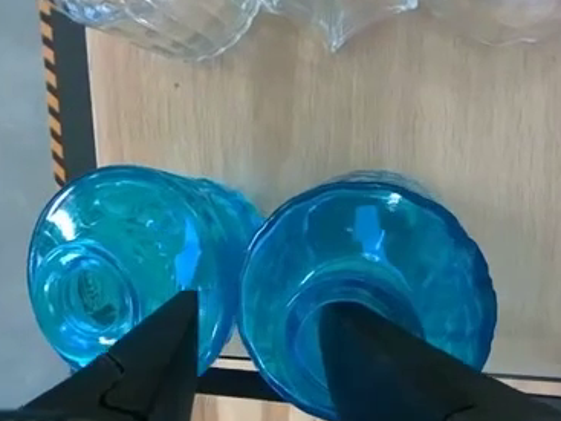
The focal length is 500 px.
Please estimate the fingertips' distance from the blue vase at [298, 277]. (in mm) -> ~11 millimetres
